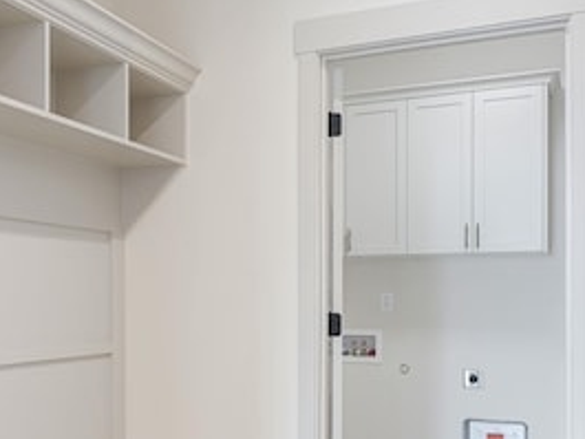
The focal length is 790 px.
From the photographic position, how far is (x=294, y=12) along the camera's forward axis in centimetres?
290

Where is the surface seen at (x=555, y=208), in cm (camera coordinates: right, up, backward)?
(142, 5, -447)

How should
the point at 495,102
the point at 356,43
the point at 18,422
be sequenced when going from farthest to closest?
1. the point at 495,102
2. the point at 356,43
3. the point at 18,422

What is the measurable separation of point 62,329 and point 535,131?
9.31ft

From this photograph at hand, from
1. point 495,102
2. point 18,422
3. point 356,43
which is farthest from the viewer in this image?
point 495,102

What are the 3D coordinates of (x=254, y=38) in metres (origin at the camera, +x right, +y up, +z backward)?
(-0.14, 0.65, -2.95)

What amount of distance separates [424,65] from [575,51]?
2.28 m

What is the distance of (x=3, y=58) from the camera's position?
7.29 feet

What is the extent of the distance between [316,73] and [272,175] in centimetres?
38

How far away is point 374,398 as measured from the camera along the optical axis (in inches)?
189

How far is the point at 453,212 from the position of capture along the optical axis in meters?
4.52

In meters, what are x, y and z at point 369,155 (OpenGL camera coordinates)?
(0.44, 0.36, -4.70)

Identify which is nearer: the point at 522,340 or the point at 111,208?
the point at 111,208

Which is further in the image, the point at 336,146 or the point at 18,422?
the point at 336,146

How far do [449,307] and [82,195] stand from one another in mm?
2635

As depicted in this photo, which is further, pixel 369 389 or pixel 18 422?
pixel 369 389

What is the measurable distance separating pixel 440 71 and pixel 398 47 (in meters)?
2.03

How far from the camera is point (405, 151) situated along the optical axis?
463cm

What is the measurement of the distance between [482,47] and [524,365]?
180 centimetres

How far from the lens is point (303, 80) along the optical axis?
285 centimetres

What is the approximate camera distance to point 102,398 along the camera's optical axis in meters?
2.81

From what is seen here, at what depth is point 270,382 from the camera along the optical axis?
2.79 m

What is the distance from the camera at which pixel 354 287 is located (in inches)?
196
